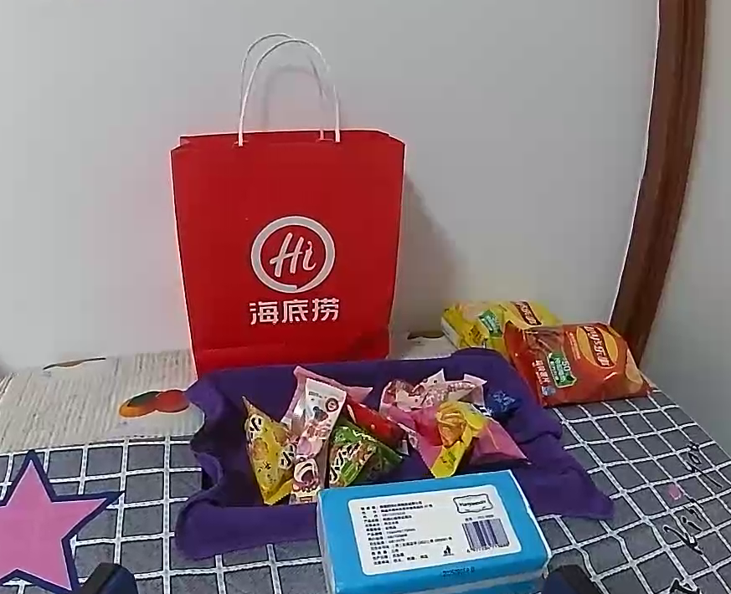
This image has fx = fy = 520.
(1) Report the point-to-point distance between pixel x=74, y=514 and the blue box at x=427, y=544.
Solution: 31 centimeters
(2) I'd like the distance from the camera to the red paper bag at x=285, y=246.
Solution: 52 centimeters
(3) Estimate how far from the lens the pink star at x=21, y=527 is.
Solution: 34 centimeters
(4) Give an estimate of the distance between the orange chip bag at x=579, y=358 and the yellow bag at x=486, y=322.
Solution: 13 centimeters
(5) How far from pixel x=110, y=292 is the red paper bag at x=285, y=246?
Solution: 25 centimeters
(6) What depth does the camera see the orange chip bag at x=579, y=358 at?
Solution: 59 centimeters
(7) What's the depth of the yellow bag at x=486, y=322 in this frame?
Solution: 64 centimeters
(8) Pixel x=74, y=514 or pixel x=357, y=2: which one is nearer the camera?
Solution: Pixel x=74, y=514
